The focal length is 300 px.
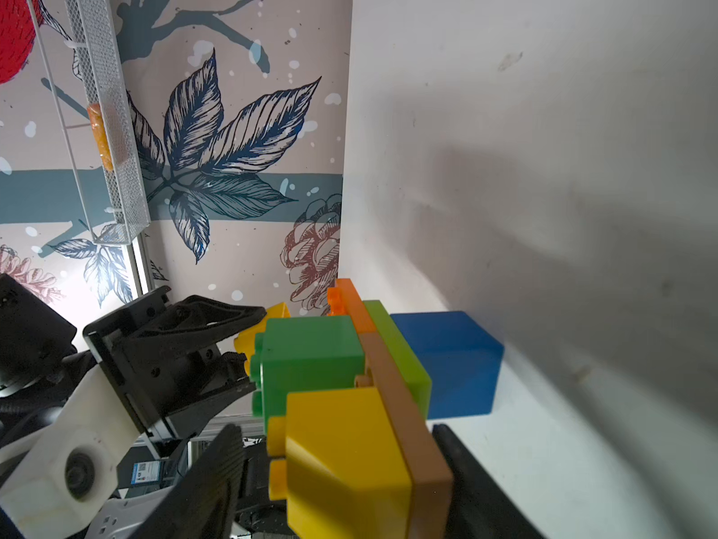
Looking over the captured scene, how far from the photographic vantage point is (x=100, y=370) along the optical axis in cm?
15.6

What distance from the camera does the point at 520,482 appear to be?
0.116 metres

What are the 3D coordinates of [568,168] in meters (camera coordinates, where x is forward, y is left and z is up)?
(0.093, -0.060, 0.027)

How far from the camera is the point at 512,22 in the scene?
0.112 meters

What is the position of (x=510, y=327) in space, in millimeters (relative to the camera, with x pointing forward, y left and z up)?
(118, -56, -20)

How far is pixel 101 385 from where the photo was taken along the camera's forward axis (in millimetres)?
152

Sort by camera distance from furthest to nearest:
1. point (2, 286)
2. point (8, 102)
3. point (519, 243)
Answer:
1. point (8, 102)
2. point (2, 286)
3. point (519, 243)

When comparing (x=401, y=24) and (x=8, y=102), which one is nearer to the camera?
(x=401, y=24)

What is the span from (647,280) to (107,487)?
0.699 feet

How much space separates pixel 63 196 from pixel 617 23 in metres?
0.716

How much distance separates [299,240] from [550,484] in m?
0.534

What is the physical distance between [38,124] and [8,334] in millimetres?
486

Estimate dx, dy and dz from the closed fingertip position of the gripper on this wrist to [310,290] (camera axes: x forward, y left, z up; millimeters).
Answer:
(544, 98, 8)

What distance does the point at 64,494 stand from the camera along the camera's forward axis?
0.112m

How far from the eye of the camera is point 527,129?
10.7cm

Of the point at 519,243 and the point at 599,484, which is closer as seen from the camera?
the point at 599,484

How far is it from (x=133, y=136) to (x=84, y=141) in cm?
11.2

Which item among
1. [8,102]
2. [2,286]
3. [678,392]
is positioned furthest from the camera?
[8,102]

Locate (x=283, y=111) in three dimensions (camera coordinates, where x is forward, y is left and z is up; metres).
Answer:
(0.499, 0.129, 0.249)

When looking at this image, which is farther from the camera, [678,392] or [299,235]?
[299,235]

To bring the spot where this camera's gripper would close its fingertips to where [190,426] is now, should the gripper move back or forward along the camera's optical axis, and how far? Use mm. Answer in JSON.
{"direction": "forward", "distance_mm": 72}

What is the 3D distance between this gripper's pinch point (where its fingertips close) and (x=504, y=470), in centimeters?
7.3

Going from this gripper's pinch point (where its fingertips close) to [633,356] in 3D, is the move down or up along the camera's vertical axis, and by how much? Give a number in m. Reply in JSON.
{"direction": "up", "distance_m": 0.030}

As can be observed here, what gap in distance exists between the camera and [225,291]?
0.608m

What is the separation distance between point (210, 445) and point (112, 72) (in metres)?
0.528

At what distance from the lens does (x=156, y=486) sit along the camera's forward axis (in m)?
0.498

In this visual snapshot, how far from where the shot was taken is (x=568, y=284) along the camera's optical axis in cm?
9.5
